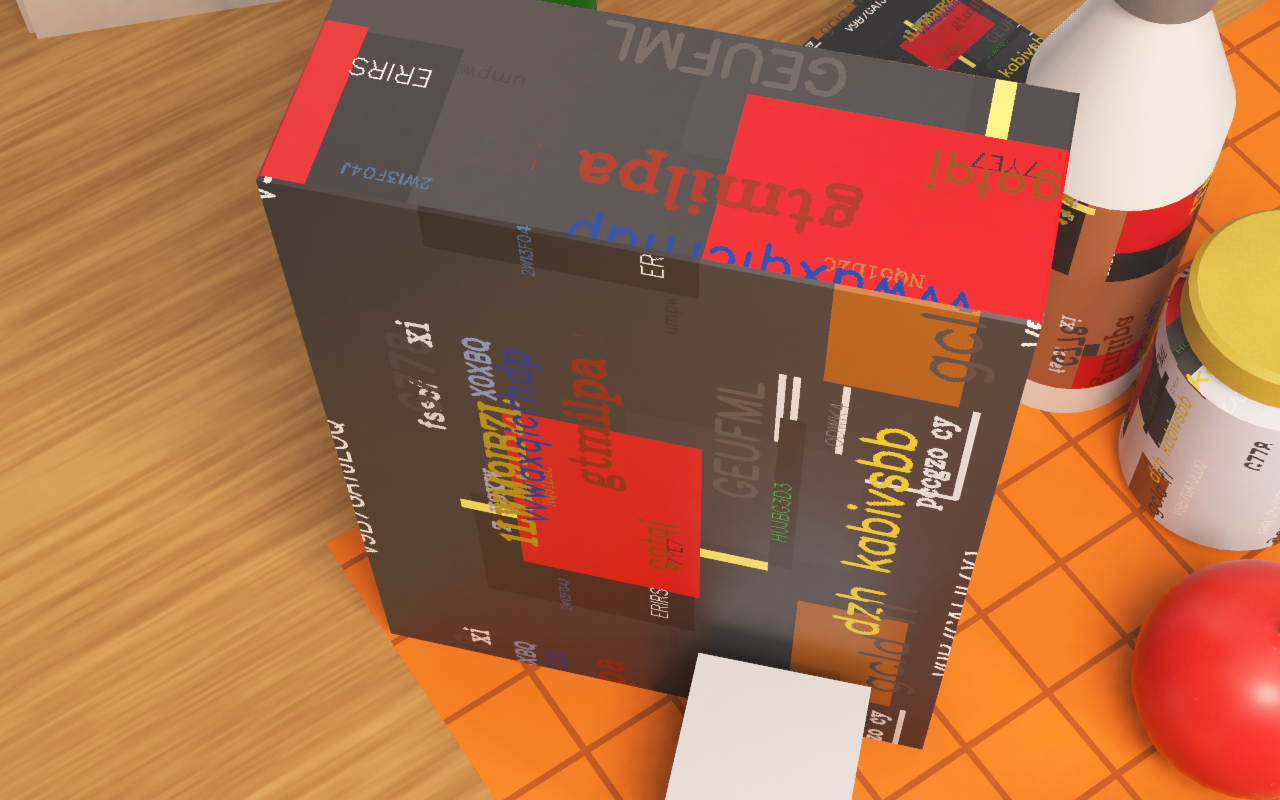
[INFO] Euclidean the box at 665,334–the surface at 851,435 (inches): 2.0
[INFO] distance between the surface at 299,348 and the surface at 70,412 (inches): 3.0
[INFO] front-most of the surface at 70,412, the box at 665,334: box at 665,334
